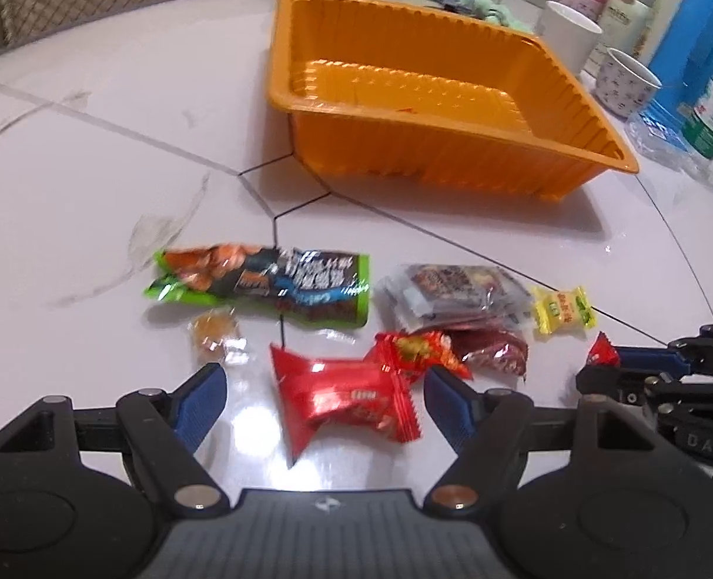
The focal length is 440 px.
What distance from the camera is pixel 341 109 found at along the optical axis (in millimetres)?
224

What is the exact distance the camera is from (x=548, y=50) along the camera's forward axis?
1.214ft

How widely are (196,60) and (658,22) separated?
2.416 ft

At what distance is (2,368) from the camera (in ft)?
0.57

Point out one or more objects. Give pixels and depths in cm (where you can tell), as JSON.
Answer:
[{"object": "green-and-black long snack bag", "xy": [261, 283], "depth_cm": 21.2}, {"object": "clear-wrapped amber candy", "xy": [215, 334]}, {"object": "ribbed orange plastic tray", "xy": [431, 151], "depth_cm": 27.3}]

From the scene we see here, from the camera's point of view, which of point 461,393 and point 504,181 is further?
point 504,181

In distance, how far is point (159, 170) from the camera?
0.27 m

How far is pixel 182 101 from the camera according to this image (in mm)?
312

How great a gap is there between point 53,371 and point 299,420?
0.13 metres

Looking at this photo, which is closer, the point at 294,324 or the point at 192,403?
the point at 192,403

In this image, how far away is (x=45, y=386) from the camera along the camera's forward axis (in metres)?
0.18

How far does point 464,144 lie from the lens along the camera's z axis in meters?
0.27

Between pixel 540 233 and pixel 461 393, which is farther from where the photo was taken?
pixel 540 233

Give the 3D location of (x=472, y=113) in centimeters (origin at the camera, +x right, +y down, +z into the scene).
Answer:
(11.1, -16.2, 37.7)

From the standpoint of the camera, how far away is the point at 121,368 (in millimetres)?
193

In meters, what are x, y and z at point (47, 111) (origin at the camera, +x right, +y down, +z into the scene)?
(-0.258, -0.147, 0.279)

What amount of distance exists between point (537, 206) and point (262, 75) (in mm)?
261

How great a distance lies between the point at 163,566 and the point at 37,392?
0.19 m
